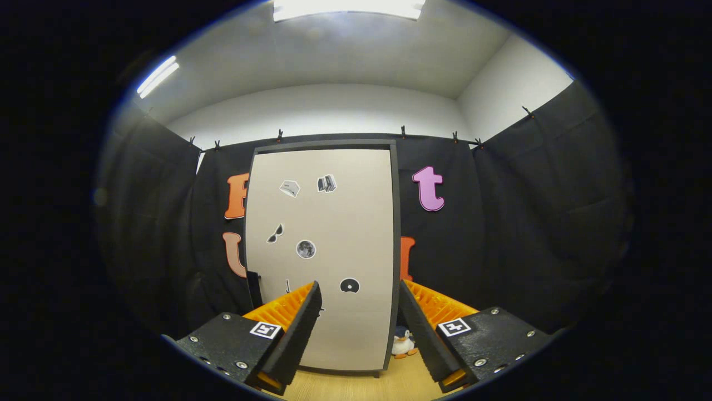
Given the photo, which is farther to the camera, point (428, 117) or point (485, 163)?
point (428, 117)

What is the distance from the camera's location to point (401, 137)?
1.058 metres

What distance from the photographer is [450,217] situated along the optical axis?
3.199 feet

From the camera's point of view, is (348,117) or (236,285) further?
(348,117)

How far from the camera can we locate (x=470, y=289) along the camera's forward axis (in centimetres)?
89.6

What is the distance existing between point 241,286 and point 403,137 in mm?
1483

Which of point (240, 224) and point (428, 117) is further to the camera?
point (428, 117)

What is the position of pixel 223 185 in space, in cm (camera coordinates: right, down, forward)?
(-95.6, -17.6, 100.1)

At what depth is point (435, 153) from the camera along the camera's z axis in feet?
3.458

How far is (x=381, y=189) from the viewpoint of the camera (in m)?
0.345

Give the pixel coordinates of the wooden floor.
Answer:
(356, 386)

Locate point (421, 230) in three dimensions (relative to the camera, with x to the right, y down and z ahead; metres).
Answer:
(0.330, 0.140, 0.948)

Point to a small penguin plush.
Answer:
[402,342]

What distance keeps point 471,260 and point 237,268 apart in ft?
4.713

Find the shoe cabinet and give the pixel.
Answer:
(328, 166)

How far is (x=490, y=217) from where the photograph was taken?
3.011 ft

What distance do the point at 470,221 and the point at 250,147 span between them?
62.35 inches

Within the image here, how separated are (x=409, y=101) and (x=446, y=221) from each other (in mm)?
1384

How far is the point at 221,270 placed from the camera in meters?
0.849

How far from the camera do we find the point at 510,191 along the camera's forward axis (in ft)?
2.502
